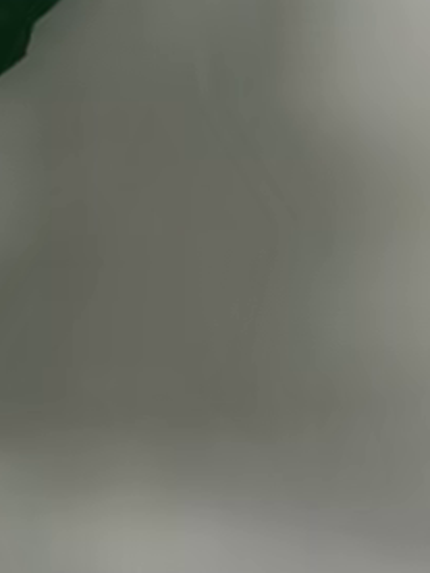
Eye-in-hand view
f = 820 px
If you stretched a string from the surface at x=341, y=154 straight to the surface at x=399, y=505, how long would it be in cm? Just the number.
5.6
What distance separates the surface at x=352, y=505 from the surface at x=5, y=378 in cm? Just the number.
6.0
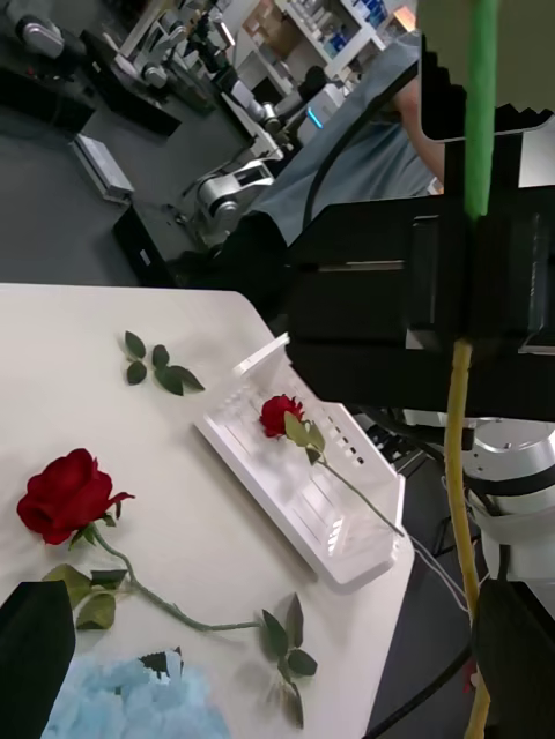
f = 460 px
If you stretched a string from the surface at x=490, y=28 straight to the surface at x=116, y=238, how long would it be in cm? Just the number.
240.6
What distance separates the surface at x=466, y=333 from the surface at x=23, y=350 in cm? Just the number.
55.4
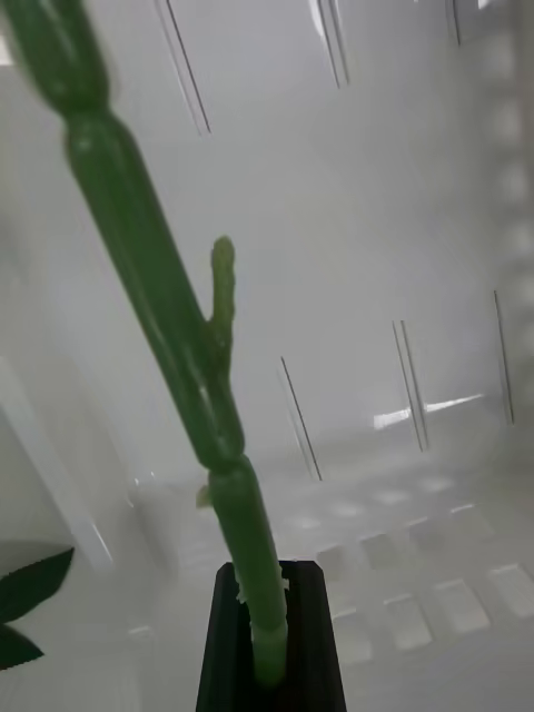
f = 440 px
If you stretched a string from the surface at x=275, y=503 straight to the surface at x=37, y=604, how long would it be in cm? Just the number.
16.3
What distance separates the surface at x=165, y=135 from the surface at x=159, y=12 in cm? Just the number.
4.4
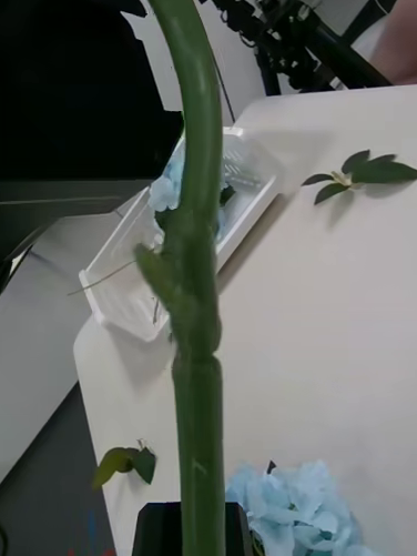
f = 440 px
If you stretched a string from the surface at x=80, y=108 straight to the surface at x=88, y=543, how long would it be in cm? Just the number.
215.0
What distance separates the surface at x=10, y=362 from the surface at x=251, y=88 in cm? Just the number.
204.0
